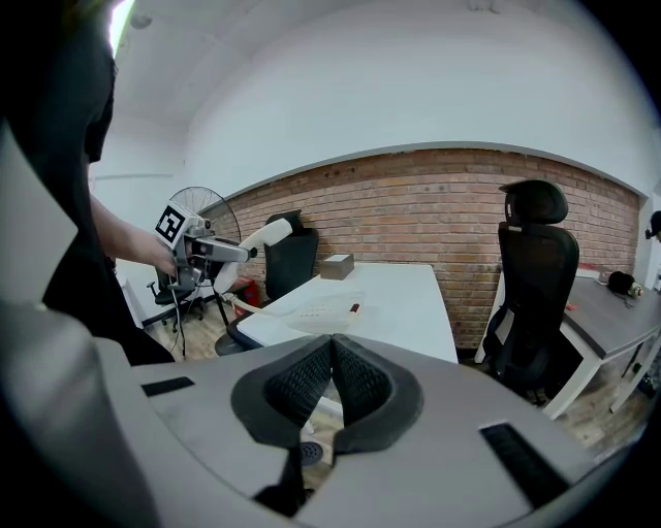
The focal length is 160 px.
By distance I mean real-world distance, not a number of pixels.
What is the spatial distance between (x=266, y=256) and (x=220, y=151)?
55.24 inches

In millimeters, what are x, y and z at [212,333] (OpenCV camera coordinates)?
(-1399, 910, 1488)

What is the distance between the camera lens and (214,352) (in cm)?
120.0

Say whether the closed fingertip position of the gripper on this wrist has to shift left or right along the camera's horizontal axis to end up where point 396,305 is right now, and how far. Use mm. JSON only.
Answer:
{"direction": "right", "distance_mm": 235}

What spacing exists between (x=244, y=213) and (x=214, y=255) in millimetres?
1583

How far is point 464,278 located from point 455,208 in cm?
44.1

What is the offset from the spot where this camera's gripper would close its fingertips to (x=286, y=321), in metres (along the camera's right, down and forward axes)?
(-0.124, 0.140, 0.335)

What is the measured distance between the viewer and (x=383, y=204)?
944 millimetres

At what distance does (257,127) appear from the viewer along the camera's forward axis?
3.533ft

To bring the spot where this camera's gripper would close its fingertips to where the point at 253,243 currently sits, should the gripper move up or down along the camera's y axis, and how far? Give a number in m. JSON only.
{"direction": "up", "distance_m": 0.079}

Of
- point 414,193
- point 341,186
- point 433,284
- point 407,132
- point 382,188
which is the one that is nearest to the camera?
point 433,284

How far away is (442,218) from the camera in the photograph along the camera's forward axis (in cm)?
80.3

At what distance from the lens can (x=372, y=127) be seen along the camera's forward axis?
73.5 centimetres

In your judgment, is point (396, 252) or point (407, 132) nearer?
point (407, 132)

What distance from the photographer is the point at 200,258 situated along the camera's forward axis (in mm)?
242

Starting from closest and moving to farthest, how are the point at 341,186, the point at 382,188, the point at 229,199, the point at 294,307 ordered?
the point at 294,307 → the point at 382,188 → the point at 341,186 → the point at 229,199

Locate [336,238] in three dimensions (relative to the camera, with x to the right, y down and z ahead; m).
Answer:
(0.045, -0.137, 1.142)

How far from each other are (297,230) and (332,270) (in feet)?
1.55

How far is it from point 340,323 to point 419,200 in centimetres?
86.9

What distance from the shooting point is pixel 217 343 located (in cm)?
125.4

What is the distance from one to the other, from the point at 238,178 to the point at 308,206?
0.83 metres

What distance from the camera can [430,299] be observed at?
49.8 cm

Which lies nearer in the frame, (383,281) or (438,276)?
(383,281)

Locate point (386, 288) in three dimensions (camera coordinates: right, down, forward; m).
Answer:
(0.245, 0.134, 0.646)

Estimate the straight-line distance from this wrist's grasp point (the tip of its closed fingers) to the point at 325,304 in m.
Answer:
0.37

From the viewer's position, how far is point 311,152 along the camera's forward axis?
3.070 feet

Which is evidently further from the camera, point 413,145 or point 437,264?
point 437,264
